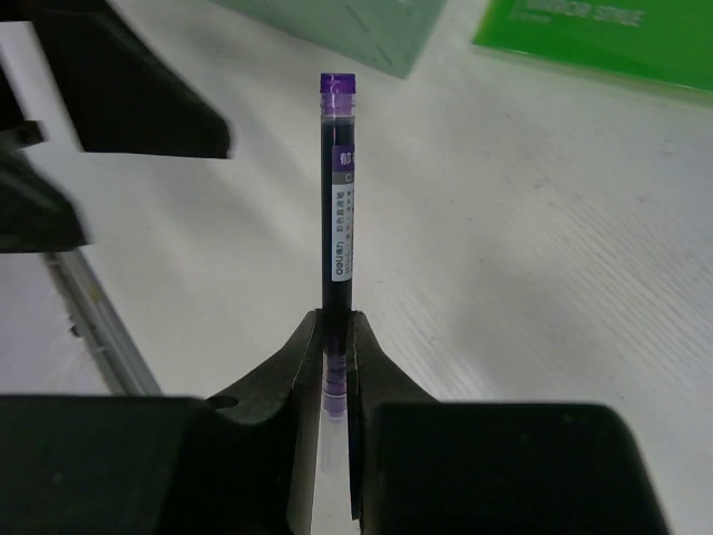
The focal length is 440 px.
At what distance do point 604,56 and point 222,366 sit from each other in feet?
0.94

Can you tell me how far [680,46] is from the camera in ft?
0.64

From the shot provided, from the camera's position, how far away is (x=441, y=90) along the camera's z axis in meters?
0.24

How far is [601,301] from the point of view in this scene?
211 millimetres

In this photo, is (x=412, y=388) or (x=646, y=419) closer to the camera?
(x=412, y=388)

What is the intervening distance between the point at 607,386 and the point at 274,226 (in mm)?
210

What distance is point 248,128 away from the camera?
29.6cm

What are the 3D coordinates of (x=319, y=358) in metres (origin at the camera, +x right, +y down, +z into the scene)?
(-0.011, 0.026, 0.133)

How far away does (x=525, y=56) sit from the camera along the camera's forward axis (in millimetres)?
226

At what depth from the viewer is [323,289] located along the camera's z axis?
13.8 centimetres

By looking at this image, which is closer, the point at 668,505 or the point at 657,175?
the point at 668,505

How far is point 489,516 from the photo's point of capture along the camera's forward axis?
0.03 m

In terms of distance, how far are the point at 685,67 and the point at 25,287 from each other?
502 millimetres

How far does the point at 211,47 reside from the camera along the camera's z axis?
1.019 ft

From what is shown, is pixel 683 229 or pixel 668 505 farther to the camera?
pixel 683 229

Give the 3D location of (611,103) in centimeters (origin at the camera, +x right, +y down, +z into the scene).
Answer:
(12.4, -8.3, 21.0)

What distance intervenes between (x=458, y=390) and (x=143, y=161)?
0.29 m

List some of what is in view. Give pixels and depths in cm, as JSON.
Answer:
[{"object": "slim purple pen", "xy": [338, 201], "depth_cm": 12.4}]
